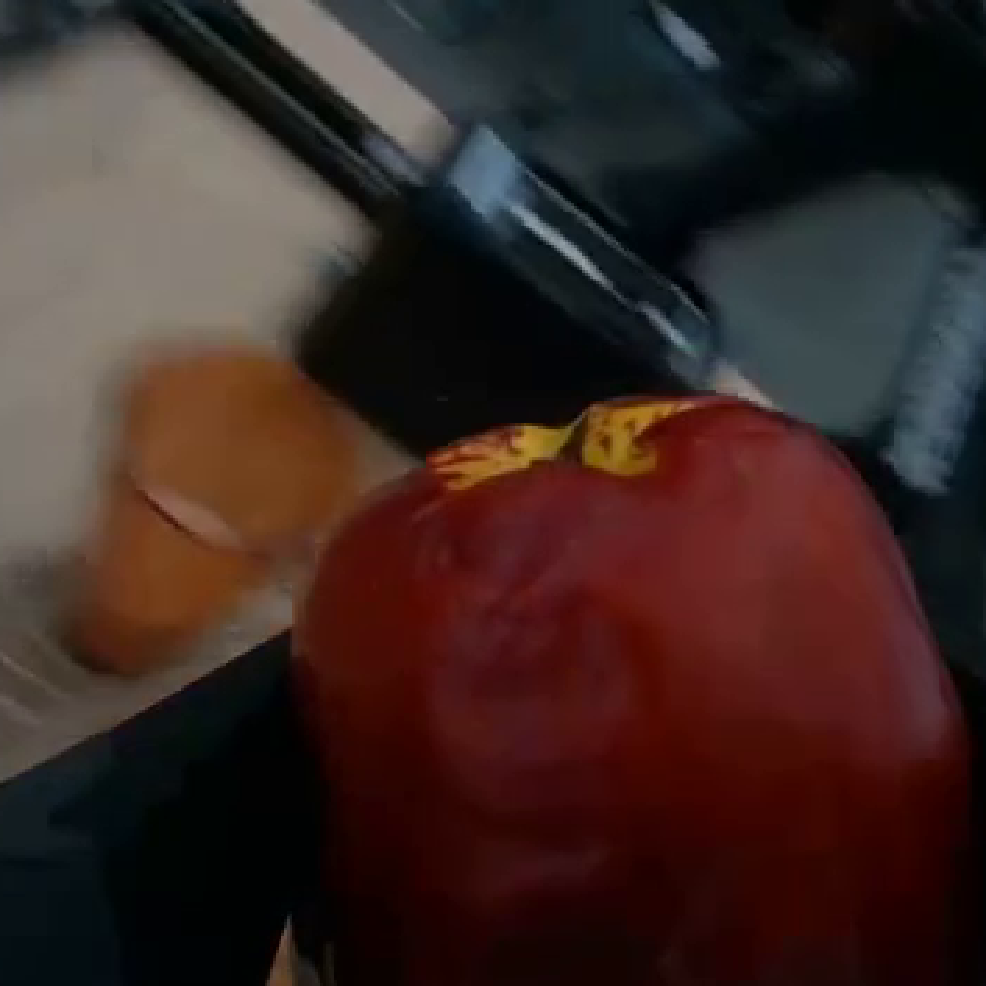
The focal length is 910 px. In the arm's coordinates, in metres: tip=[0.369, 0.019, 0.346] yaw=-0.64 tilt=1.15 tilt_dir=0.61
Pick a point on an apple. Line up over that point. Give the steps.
Apple: pixel (628, 711)
Going straight down, the gripper lands at: (628, 668)
Error right in the image ~ -0.019 m
Error up in the image ~ -0.021 m
Image right, in the arm's axes = (cos(yaw), sin(yaw)) = (cos(-0.64), sin(-0.64)) = (0.802, -0.597)
Image up, in the arm's axes = (-sin(yaw), cos(yaw)) = (0.597, 0.802)
Move = error right * image right + error up * image up = -0.019 * (0.802, -0.597) + (-0.021) * (0.597, 0.802) = (-0.028, -0.005) m
Goal = tip + move = (0.369, 0.019) + (-0.028, -0.005) = (0.341, 0.014) m
Distance to move = sqrt((-0.028)**2 + (-0.005)**2) = 0.028 m
Lined up already (within 0.02 m)? 0.028 >= 0.02, so no
